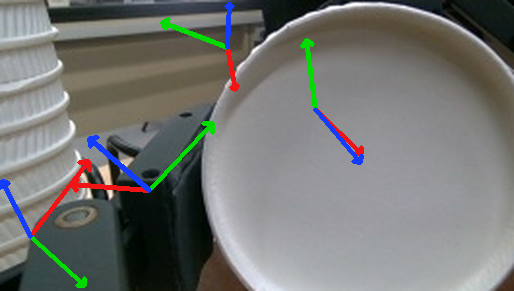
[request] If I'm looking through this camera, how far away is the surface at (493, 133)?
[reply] Depth: 8.0cm.
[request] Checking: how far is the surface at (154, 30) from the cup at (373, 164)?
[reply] They're about 168.1cm apart.
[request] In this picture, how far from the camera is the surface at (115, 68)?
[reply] Estimated at 161.3cm.
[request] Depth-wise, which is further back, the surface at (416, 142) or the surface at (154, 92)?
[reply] I think the surface at (154, 92).
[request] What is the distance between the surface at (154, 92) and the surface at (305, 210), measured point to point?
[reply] About 171.3cm, straight-line.
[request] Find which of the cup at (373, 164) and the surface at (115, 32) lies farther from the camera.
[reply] The farther one is the surface at (115, 32).
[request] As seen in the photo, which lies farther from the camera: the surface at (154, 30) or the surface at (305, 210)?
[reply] The surface at (154, 30) lies farther out.
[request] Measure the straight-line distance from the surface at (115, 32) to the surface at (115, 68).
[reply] Around 13.4cm.
